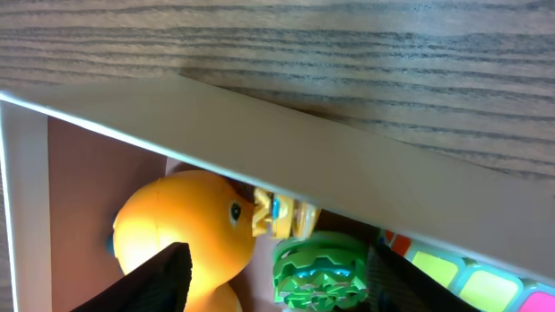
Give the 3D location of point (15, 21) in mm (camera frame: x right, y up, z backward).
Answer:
(-166, 85, -180)

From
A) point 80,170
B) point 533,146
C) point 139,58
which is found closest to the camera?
point 80,170

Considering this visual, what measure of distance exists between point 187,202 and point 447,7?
0.143 m

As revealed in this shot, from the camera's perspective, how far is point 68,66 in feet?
0.591

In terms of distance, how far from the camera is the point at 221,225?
131 mm

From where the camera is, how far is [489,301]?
0.331 feet

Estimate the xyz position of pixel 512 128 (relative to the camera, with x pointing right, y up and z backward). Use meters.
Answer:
(0.108, 0.013, -0.134)

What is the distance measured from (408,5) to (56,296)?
0.659 ft

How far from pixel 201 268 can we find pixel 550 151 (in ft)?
0.547

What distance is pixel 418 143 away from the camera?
0.146 m

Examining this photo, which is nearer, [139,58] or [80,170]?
[80,170]

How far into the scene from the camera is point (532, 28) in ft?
0.399

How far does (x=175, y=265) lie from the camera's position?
83mm

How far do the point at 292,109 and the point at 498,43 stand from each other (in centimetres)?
9.5

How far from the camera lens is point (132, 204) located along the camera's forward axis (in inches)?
5.21

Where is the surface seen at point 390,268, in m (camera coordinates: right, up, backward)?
(0.029, -0.029, -0.076)

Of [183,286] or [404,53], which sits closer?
[183,286]

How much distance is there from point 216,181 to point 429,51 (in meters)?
0.117

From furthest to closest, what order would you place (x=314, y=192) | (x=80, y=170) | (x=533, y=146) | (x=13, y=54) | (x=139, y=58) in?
(x=13, y=54) → (x=139, y=58) → (x=533, y=146) → (x=80, y=170) → (x=314, y=192)

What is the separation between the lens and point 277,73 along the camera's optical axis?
5.96 inches

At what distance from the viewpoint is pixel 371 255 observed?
0.300ft

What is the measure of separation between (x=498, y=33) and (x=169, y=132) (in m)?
0.141

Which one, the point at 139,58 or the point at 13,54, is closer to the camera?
the point at 139,58
